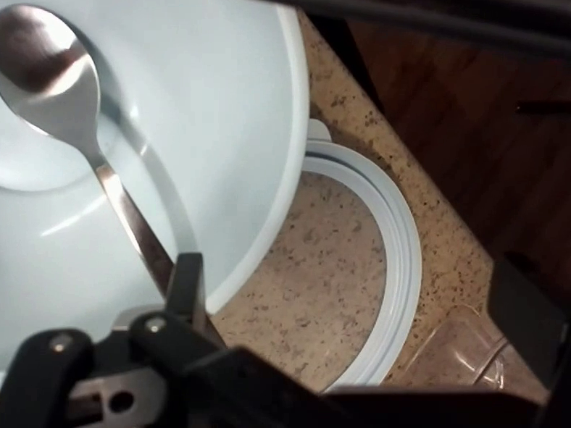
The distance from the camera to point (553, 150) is 177.1 cm.
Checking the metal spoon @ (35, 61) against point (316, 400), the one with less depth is point (316, 400).
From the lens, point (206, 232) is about 21.7 cm away.
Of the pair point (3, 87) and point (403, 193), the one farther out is point (403, 193).
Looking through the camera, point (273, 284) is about 30.9 cm away.
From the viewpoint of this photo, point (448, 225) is 37.3 cm away.
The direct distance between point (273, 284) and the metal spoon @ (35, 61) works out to 17.1 cm.
